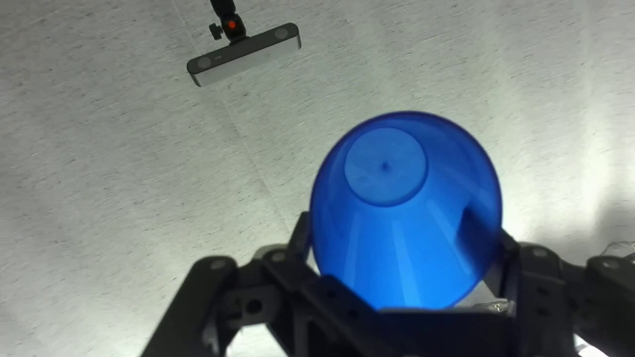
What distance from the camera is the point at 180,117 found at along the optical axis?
3.037ft

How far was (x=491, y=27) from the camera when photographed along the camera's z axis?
966 millimetres

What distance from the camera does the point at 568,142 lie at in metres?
1.15

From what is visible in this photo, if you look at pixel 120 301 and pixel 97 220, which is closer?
pixel 97 220

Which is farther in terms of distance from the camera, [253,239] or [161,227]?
[253,239]

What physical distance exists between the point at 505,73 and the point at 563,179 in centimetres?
46.3

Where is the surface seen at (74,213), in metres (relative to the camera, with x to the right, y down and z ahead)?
(-0.660, 0.093, 0.982)

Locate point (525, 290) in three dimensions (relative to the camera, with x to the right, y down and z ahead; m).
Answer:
(0.053, 0.028, 0.093)

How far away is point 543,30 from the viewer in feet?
3.26

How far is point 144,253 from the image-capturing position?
106.2cm

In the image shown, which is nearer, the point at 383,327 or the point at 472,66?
the point at 383,327

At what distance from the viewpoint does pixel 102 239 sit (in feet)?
3.35

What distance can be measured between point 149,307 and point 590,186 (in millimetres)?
1515

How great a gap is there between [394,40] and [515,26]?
1.113 feet

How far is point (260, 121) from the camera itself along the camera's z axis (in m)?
0.96

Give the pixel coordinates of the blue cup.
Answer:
(397, 233)

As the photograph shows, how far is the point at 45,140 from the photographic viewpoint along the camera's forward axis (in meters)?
0.91
